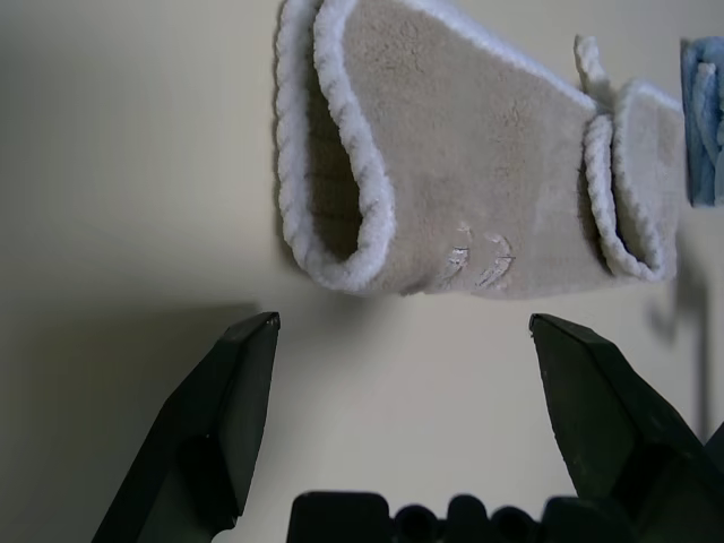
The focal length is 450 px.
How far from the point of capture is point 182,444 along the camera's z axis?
0.071m

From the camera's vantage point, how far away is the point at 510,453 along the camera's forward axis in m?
0.241

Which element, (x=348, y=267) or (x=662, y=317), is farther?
(x=662, y=317)

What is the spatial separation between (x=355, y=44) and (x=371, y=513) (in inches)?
5.50

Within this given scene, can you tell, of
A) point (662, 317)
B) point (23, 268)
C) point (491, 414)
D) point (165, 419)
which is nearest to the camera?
point (165, 419)

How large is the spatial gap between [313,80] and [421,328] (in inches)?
4.22

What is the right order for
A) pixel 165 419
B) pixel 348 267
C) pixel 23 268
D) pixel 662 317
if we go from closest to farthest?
pixel 165 419 < pixel 23 268 < pixel 348 267 < pixel 662 317

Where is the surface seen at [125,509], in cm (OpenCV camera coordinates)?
(-3.3, 3.2, 6.1)

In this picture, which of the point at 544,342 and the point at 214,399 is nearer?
the point at 214,399

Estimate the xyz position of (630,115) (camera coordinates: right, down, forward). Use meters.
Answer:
(0.160, -0.095, 0.263)

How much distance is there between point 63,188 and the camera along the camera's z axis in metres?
0.108

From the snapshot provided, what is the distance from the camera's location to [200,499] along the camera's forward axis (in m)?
0.079

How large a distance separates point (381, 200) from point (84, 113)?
8.2cm

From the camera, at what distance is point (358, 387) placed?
16.9cm

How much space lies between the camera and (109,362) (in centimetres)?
11.4

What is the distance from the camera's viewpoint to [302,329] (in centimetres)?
15.3

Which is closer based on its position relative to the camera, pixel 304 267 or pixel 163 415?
pixel 163 415

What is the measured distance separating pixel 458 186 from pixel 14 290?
14.3 centimetres

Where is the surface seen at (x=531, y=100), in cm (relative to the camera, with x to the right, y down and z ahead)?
(8.3, -8.6, 21.8)

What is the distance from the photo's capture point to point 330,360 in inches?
6.34

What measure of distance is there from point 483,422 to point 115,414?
17.0 cm

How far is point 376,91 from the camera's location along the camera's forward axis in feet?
0.495

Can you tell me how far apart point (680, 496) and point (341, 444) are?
114 millimetres
